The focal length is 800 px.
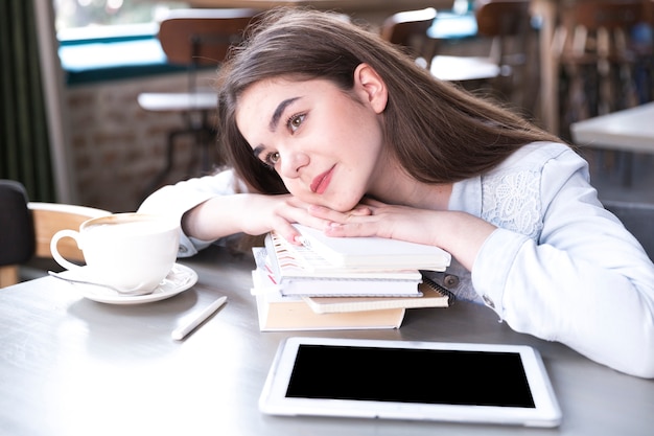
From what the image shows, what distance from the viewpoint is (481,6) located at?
408 centimetres

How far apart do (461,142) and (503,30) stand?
125 inches

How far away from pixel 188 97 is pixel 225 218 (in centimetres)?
228

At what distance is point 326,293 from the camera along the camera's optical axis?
88cm

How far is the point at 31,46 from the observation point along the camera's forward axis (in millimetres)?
3115

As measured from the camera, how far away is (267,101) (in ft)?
3.52

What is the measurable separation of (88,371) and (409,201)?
591mm

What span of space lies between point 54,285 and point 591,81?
4791 mm

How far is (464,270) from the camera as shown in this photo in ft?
3.52

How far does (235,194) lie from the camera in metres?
1.24

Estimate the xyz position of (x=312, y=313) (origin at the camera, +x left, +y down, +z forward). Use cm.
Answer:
(2, 11, 91)

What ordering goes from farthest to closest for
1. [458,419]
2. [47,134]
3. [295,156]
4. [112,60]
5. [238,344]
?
[112,60] → [47,134] → [295,156] → [238,344] → [458,419]

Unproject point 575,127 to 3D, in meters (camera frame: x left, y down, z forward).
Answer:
(-0.62, -0.23, 1.99)

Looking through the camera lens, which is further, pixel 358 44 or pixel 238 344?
pixel 358 44

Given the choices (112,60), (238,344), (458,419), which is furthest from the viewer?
(112,60)

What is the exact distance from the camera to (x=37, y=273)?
8.52ft

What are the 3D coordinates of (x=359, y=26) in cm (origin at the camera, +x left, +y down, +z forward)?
(-5, -31, 130)

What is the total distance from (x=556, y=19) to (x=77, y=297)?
18.0 ft

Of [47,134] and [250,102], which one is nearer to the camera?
[250,102]

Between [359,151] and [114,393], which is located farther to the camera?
[359,151]

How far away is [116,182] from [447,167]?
10.2 ft

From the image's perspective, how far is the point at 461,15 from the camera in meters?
6.58

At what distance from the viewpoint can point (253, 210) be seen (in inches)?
45.9
